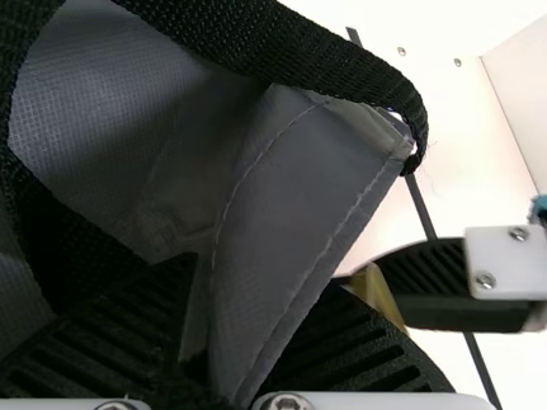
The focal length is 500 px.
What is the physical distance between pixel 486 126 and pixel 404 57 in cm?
17.2

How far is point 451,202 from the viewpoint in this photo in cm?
57.6

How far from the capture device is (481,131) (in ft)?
2.270

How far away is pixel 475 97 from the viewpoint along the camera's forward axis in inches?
28.28

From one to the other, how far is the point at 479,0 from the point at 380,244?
0.362m

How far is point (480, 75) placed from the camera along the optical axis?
0.759 metres

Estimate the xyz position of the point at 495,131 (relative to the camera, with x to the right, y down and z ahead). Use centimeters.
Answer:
(31.8, -10.5, 71.8)

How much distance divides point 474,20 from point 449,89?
93 mm

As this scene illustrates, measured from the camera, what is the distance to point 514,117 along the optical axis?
0.757m

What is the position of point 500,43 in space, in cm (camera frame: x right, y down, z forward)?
(34.5, -24.5, 76.6)

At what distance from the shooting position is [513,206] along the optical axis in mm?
670

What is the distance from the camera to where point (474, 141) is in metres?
0.665

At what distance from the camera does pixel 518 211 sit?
0.673 meters

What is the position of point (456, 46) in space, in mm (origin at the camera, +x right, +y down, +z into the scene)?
(263, -228, 724)

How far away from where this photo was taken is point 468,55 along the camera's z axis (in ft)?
2.491
